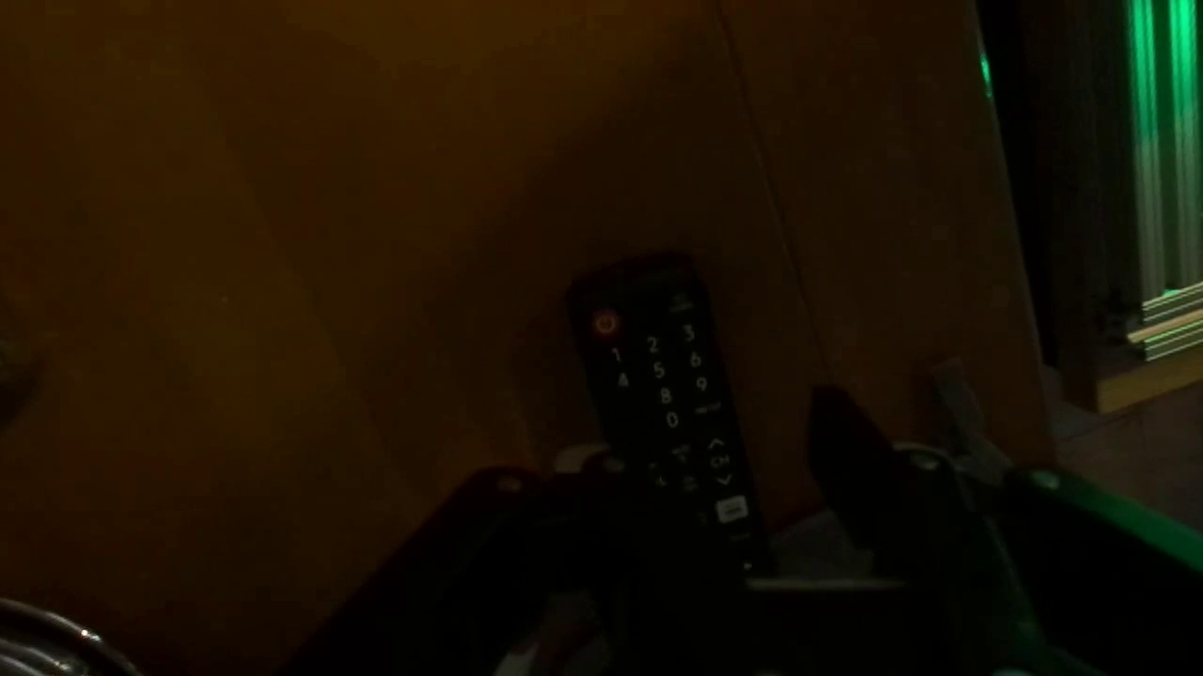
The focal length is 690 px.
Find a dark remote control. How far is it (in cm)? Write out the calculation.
Position in the image: (636, 303)
Opposite edges: (608, 438), (733, 408)
Span in pixels = √((733 - 608)² + (438 - 408)²) = 129 px
Physical span ≈ 4.0 cm
Depth = focal length × physical span / span in pixels = 690 × 4.0 / 129 = 21.4 cm
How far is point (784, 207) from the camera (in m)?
0.234
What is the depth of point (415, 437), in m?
0.238
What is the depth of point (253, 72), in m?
0.203
